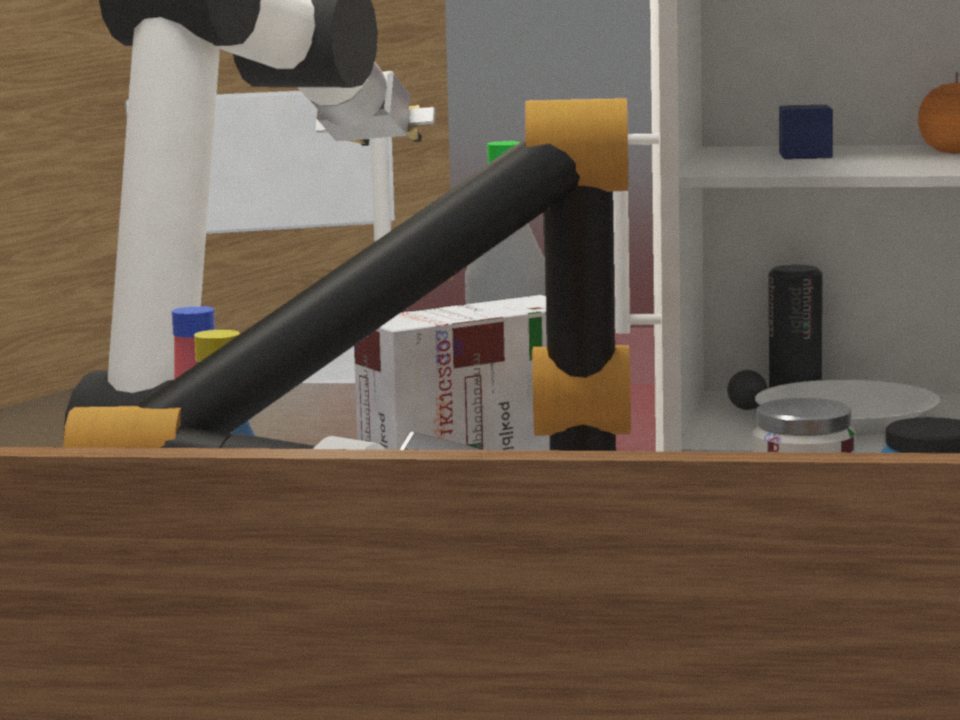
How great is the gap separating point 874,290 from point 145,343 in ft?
2.740

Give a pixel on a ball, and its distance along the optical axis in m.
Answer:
(745, 389), 2.257 m

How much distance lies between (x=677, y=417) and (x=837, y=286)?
1.966 ft

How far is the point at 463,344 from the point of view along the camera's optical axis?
1.682m

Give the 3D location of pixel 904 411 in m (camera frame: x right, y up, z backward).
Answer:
(0.410, -0.050, -2.218)

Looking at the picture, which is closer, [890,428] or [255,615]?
[255,615]

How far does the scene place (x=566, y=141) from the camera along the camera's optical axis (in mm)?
1522

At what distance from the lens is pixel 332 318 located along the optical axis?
145.0cm

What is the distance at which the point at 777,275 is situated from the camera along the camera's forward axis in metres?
2.278

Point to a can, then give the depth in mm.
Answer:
(795, 324), 2279 mm

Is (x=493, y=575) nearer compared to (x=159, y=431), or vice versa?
(x=493, y=575)

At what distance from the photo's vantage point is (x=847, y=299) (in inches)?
91.67

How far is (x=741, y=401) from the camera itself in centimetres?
226.2

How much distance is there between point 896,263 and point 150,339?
0.845m

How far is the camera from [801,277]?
7.446 ft

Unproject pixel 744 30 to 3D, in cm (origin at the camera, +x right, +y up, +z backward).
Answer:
(26.4, 32.9, -229.6)

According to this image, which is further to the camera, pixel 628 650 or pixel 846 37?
pixel 846 37

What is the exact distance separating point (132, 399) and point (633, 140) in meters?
0.442

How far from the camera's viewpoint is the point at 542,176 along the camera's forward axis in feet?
4.969
